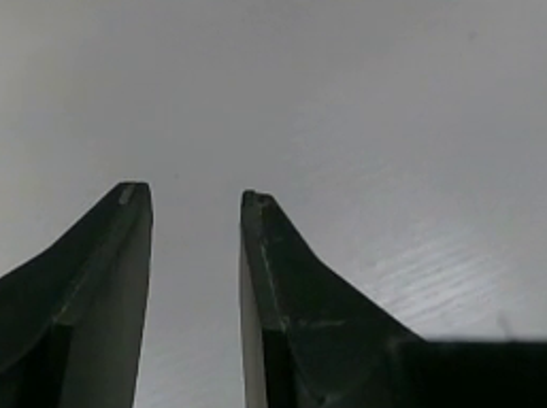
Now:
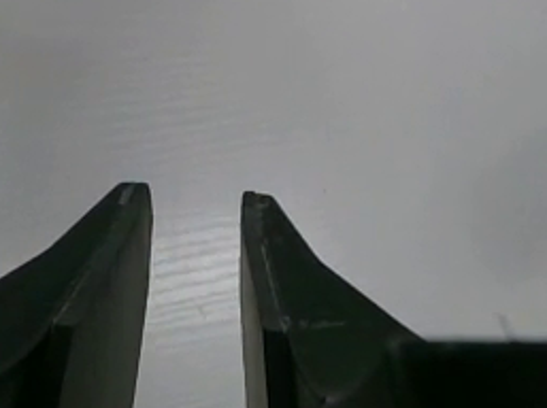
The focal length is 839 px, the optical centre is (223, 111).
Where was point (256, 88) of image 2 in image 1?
[47, 94]
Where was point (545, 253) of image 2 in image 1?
[501, 163]
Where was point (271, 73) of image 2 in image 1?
[58, 74]
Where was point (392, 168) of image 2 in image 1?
[249, 127]
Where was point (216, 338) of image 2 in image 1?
hidden
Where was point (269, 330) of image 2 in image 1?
on the gripper
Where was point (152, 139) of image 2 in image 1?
out of view
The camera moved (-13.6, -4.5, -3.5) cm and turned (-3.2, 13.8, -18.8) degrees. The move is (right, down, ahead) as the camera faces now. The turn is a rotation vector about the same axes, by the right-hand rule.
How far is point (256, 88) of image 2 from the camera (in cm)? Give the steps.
In image 1: (47, 94)
Lens distortion: small
Without the rotation = (47, 94) rotated by (3.2, -13.8, 18.8) degrees = (-153, -52)
Shift in x = -153 − 256 = -409 px
Pixels from centre = -153 − 223 = -376 px
Depth = (focal length × move right − pixels from centre × move ahead) ÷ shift = (839 × (-13.6) − (-376) × (-3.5)) ÷ (-409) = (-11410.4 − 1316) ÷ (-409) = -12726.4 ÷ (-409) = 31.1 cm
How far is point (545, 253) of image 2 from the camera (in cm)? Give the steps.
In image 1: (501, 163)
Lens distortion: small
Without the rotation = (501, 163) rotated by (3.2, -13.8, 18.8) degrees = (270, 166)
Shift in x = 270 − 545 = -275 px
Pixels from centre = 270 − 223 = 47 px
Depth = (focal length × move right − pixels from centre × move ahead) ÷ shift = (839 × (-13.6) − 47 × (-3.5)) ÷ (-275) = (-11410.4 − (-164.5)) ÷ (-275) = -11245.9 ÷ (-275) = 40.9 cm
